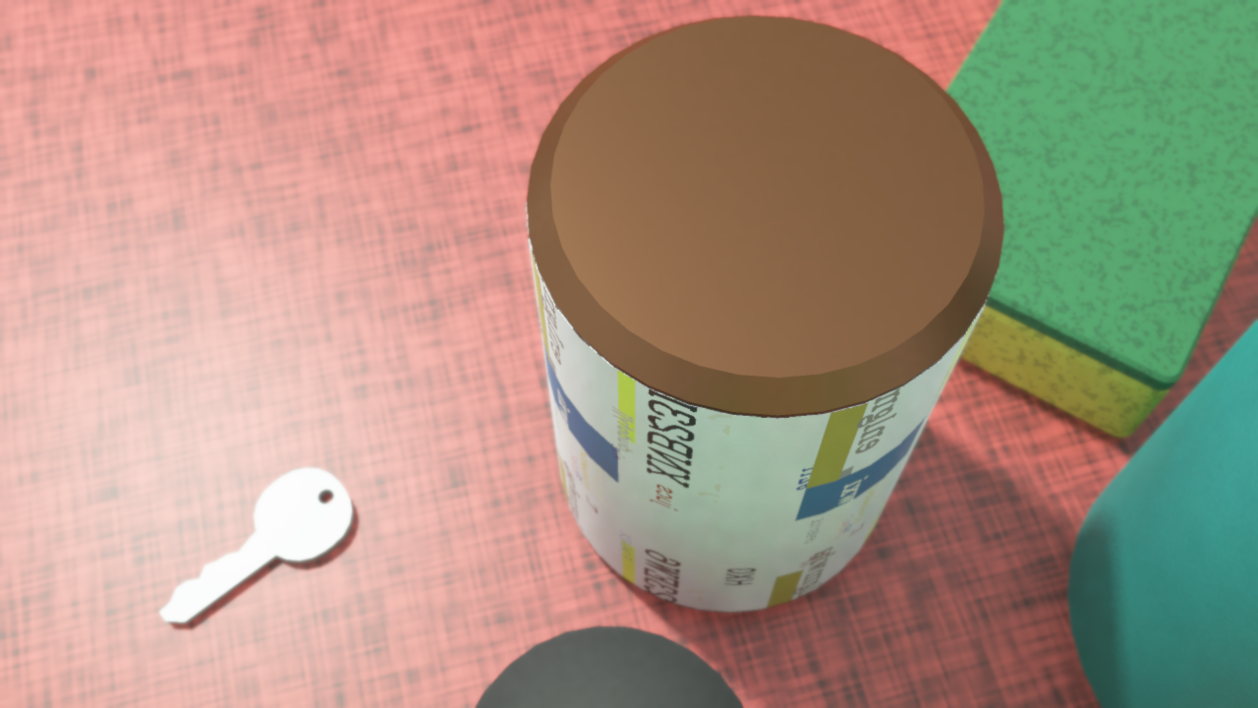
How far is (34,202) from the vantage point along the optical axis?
326mm

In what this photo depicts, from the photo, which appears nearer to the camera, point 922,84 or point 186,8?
point 922,84

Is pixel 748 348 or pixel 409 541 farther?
pixel 409 541

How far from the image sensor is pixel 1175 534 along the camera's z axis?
221 millimetres

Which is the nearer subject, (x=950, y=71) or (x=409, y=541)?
(x=409, y=541)

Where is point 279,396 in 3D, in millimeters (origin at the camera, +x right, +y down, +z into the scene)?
(-82, 10, 300)

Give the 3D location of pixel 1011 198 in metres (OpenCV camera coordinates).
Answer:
(0.086, -0.035, 0.287)

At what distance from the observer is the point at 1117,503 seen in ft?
0.841

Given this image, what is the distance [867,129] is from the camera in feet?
0.654

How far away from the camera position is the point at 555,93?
341 mm

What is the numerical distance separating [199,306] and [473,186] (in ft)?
0.242

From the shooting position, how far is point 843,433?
0.192 meters

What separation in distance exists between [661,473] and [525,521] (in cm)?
8.3

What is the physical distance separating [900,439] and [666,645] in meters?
0.057

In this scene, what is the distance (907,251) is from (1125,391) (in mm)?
113

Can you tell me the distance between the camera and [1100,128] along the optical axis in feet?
0.971

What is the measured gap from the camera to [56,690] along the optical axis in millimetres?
269

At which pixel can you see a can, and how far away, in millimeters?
(751, 297), 186 millimeters
